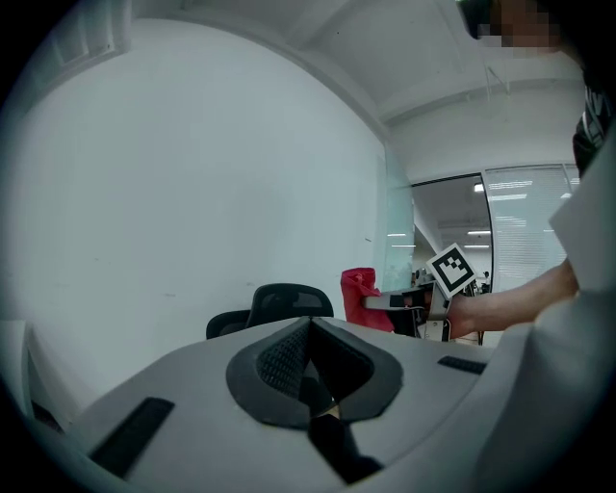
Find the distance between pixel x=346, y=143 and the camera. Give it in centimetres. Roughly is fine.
Close to 91 centimetres.
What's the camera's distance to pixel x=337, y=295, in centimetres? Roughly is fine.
Pixel x=337, y=295 sits about 79 centimetres away.
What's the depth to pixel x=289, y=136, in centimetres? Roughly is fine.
Its depth is about 63 centimetres.
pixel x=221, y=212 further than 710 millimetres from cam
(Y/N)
N
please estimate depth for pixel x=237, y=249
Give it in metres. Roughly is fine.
0.49 metres.
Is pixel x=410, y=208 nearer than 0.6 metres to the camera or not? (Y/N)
N
